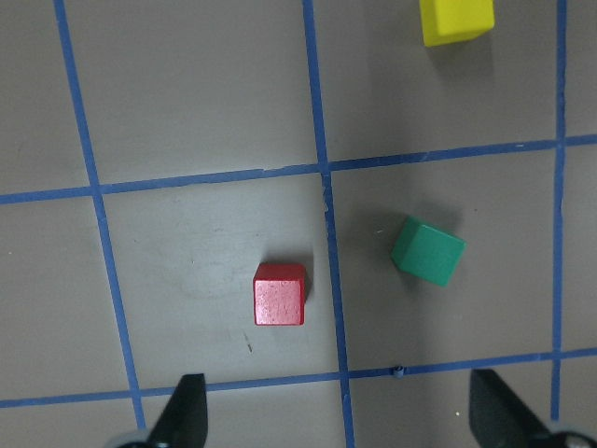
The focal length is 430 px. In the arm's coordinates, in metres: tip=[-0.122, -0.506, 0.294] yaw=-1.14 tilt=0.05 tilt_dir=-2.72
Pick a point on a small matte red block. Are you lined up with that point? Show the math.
Small matte red block: pixel (278, 284)
Spot straight below the gripper: (314, 232)
Offset right in the image ≈ -0.038 m
Offset up in the image ≈ -0.041 m
Image right, in the arm's axes = (cos(yaw), sin(yaw)) = (cos(-1.14), sin(-1.14)) = (0.418, -0.909)
Image up, in the arm's axes = (-sin(yaw), cos(yaw)) = (0.909, 0.418)
Move = offset right · image right + offset up · image up = -0.038 · (0.418, -0.909) + (-0.041) · (0.909, 0.418) = (-0.053, 0.017) m
New position = tip + move = (-0.122, -0.506) + (-0.053, 0.017) = (-0.175, -0.489) m
Distance to move = √((-0.053)² + 0.017²) = 0.056 m
Lined up (within 0.02 m)? 0.056 ≥ 0.02, so no
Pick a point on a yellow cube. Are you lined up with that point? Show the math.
Yellow cube: pixel (451, 21)
Spot straight below the gripper: (314, 232)
Offset right in the image ≈ 0.118 m
Offset up in the image ≈ 0.193 m
Image right, in the arm's axes = (cos(yaw), sin(yaw)) = (cos(-1.14), sin(-1.14)) = (0.418, -0.909)
Image up, in the arm's axes = (-sin(yaw), cos(yaw)) = (0.909, 0.418)
Move = offset right · image right + offset up · image up = 0.118 · (0.418, -0.909) + 0.193 · (0.909, 0.418) = (0.225, -0.027) m
New position = tip + move = (-0.122, -0.506) + (0.225, -0.027) = (0.103, -0.533) m
Distance to move = √(0.225² + (-0.027)²) = 0.227 m
Lined up (within 0.02 m)? 0.227 ≥ 0.02, so no
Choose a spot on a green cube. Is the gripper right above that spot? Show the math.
Green cube: pixel (425, 252)
Spot straight below the gripper: (314, 232)
Offset right in the image ≈ 0.104 m
Offset up in the image ≈ -0.011 m
Image right, in the arm's axes = (cos(yaw), sin(yaw)) = (cos(-1.14), sin(-1.14)) = (0.418, -0.909)
Image up, in the arm's axes = (-sin(yaw), cos(yaw)) = (0.909, 0.418)
Move = offset right · image right + offset up · image up = 0.104 · (0.418, -0.909) + (-0.011) · (0.909, 0.418) = (0.033, -0.099) m
New position = tip + move = (-0.122, -0.506) + (0.033, -0.099) = (-0.089, -0.605) m
Distance to move = √(0.033² + (-0.099)²) = 0.104 m
Lined up (within 0.02 m)? 0.104 ≥ 0.02, so no
